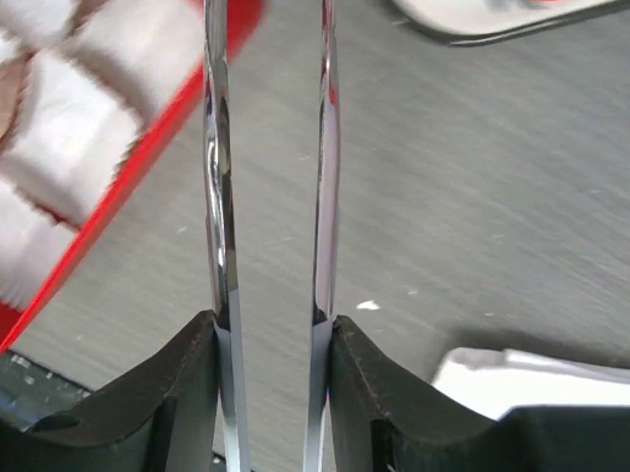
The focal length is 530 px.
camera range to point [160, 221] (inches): 11.9
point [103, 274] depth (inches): 12.9
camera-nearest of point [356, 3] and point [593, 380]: point [356, 3]
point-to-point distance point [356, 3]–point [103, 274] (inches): 8.6
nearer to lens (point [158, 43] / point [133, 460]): point [133, 460]
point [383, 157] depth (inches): 10.4
